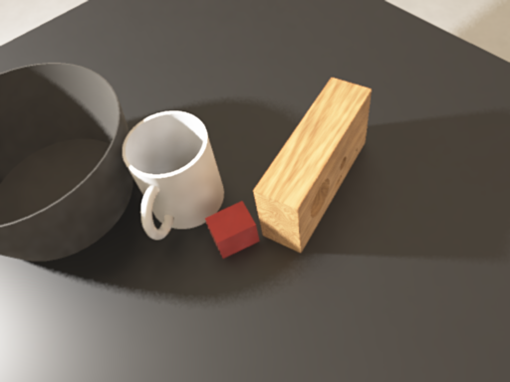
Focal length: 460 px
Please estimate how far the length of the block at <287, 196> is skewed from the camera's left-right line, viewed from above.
About 59 deg.
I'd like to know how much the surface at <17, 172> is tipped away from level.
About 1 deg.
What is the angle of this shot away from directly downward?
About 35 deg.
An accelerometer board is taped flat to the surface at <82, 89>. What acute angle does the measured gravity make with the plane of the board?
About 8 deg.
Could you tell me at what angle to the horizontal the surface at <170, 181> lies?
About 89 deg.
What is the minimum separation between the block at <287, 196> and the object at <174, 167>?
About 60 mm.
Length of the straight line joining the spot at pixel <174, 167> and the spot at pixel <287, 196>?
About 182 mm.
